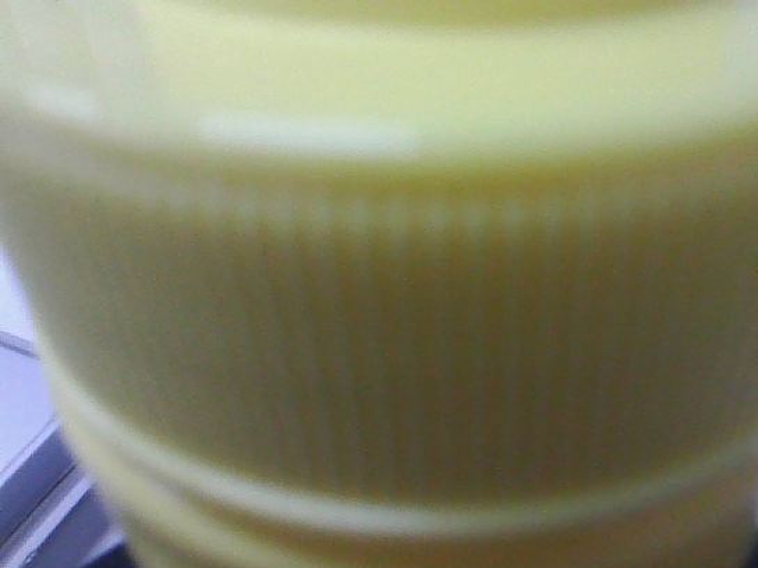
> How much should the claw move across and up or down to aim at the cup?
3 millimeters to the left / 18 millimeters up.
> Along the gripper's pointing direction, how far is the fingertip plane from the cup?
Roughly 24 millimeters.
